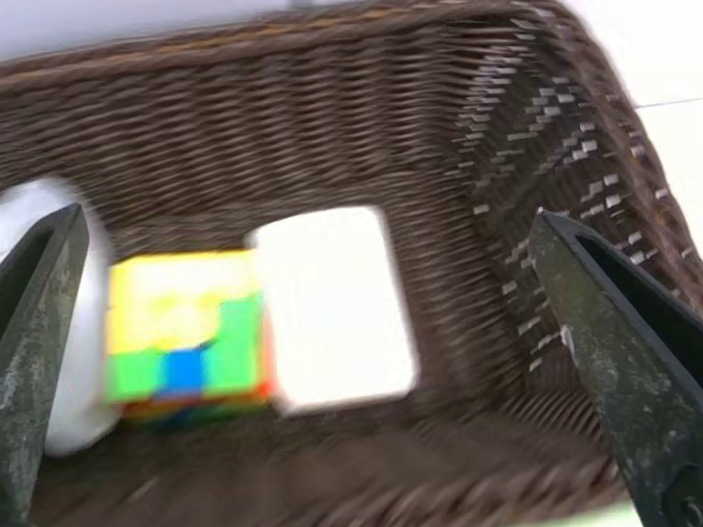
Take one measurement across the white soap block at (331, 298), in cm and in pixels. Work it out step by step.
True span ≈ 9.7 cm
Edge pixels: (318, 212), (348, 403)
Apparent span = √((348 - 318)² + (403 - 212)²) = 193 px
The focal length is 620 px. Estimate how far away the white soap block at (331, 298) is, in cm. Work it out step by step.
Depth = focal length × true span / apparent span = 620 × 9.7 / 193 = 31.2 cm
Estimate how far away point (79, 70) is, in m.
0.250
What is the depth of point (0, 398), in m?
0.080
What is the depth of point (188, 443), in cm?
28.1
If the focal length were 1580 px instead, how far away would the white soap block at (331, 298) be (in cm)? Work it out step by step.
Depth = focal length × true span / apparent span = 1580 × 9.7 / 193 = 79.4 cm
